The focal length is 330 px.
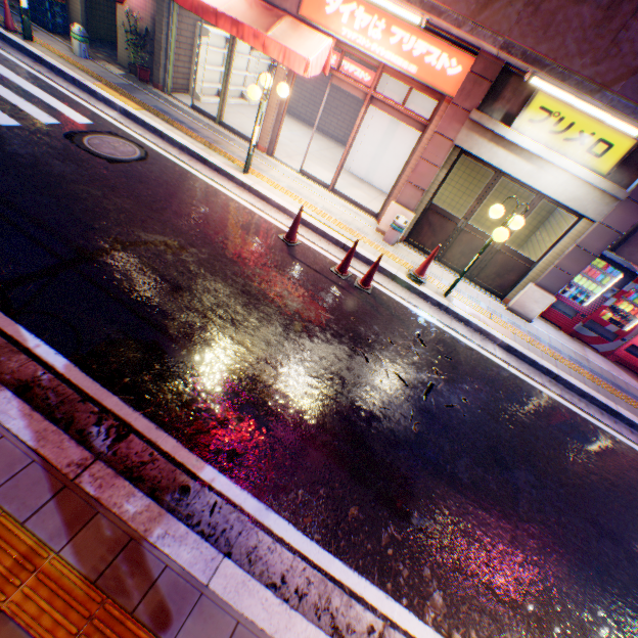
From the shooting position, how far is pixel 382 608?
10.1 feet

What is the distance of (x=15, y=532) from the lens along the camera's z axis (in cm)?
237

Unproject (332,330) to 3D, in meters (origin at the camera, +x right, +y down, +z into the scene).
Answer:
(0.24, 0.20, 5.62)

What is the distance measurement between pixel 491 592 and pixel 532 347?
5.57 metres

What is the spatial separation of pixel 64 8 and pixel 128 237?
432 inches

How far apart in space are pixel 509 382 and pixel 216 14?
1036 cm

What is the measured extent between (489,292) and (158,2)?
39.2ft

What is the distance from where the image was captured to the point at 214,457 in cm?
345

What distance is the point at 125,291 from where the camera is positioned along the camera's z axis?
4.53m

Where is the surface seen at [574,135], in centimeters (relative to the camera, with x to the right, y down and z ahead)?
(503, -362, 642)

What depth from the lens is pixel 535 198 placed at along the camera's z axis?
733cm

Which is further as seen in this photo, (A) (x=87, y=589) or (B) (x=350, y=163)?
(B) (x=350, y=163)

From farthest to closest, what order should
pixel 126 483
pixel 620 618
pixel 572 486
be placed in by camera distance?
pixel 572 486 → pixel 620 618 → pixel 126 483

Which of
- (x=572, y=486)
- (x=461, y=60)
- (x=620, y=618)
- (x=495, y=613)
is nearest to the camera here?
(x=495, y=613)

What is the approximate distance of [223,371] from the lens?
4.22 meters

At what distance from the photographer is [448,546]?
3726 millimetres

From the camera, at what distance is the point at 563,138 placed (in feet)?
21.3

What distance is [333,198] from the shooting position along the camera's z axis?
9468 millimetres

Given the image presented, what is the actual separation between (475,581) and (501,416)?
9.33ft

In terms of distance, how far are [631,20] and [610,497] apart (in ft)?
24.2

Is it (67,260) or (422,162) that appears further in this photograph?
(422,162)

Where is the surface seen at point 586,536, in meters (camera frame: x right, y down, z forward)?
(3.72, 3.03, 4.57)

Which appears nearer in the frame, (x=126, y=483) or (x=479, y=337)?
(x=126, y=483)
